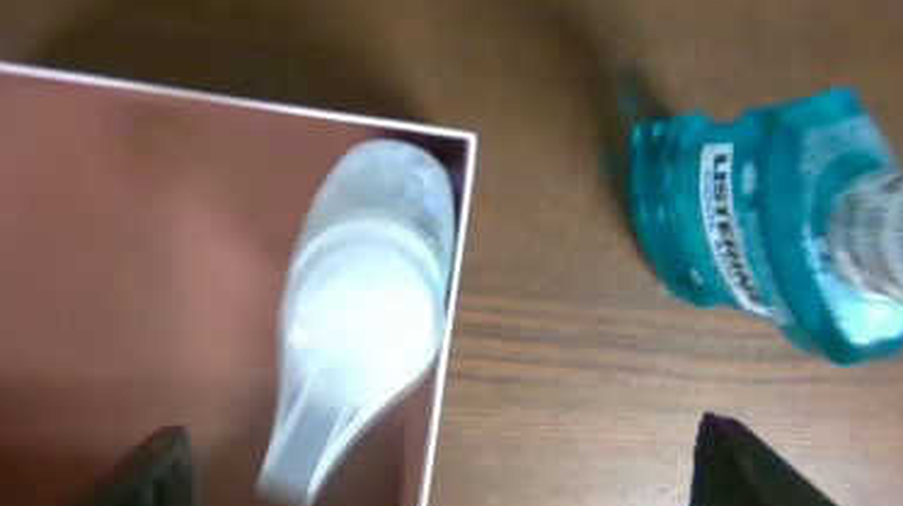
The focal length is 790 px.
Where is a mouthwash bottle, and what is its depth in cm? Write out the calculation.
Location: (797, 233)
Edges: (818, 95), (863, 362)
Apparent span = √((863 - 818)² + (362 - 95)²) = 271 px
Physical span ≈ 7.4 cm
Depth = focal length · physical span / apparent span = 790 · 7.4 / 271 = 21.6 cm
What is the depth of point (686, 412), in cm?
34.4
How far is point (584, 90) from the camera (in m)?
0.340
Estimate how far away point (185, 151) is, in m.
0.332
